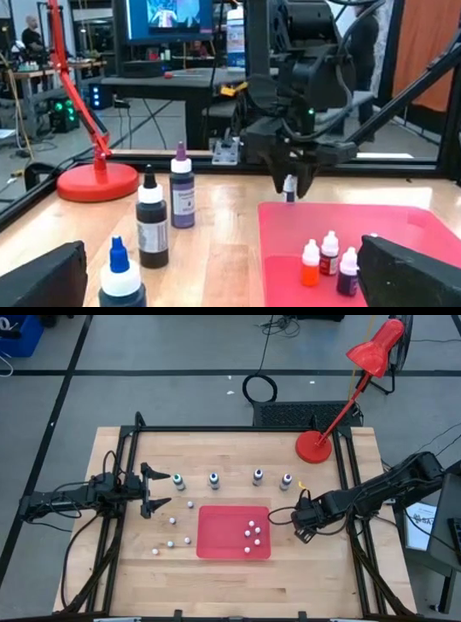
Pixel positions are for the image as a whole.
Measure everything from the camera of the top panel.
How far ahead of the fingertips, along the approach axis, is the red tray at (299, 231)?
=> 37.4 centimeters
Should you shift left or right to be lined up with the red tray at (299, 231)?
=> right
